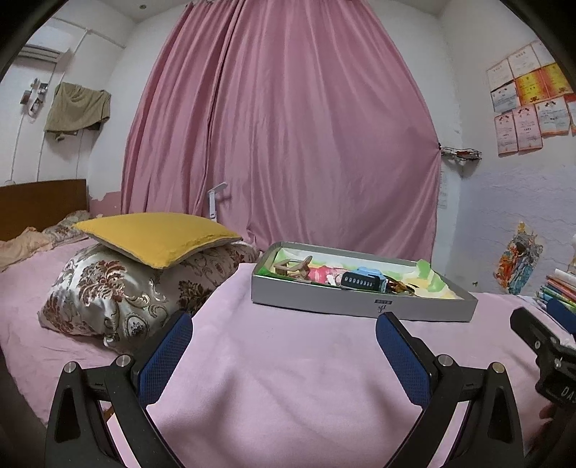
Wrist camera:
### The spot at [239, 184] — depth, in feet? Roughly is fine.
5

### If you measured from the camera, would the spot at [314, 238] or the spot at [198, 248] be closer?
spot at [198, 248]

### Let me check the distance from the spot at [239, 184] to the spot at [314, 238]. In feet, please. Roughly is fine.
2

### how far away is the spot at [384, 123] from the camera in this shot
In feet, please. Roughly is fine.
4

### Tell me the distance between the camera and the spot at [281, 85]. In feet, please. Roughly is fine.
4

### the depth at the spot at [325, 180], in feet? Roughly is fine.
4

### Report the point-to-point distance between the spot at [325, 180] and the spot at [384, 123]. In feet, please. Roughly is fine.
2

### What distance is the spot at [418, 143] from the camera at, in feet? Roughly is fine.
4

